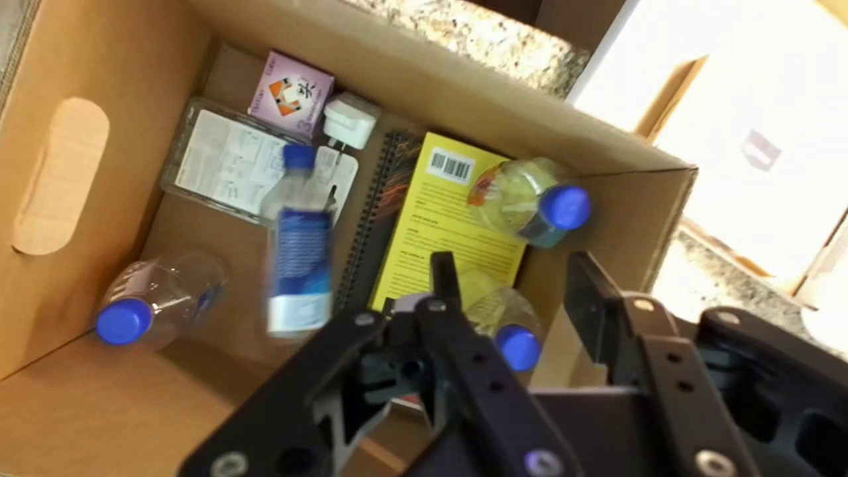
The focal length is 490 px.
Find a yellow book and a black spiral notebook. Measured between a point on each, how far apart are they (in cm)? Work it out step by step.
Yellow book: at (437, 227), depth ≈ 50.6 cm
Black spiral notebook: at (401, 146), depth ≈ 52.3 cm
Gap across the image ≈ 9.5 cm
Depth gap = 52.3 - 50.6 = 1.7 cm
Distance = √(gap across the image² + depth gap²) = √(9.5² + 1.7²) = 9.7 cm
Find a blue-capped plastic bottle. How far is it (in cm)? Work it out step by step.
Position in the image: (163, 292)
Opposite edges: (133, 263), (184, 330)
Size in the image = √((184 - 133)² + (330 - 263)²) = 84 px
True size ≈ 6.9 cm
Depth = focal length × true size / size in the image = 490 × 6.9 / 84 = 40.2 cm
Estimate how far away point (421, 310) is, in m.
0.126
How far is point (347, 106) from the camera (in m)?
0.463
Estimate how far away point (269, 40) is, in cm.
41.3
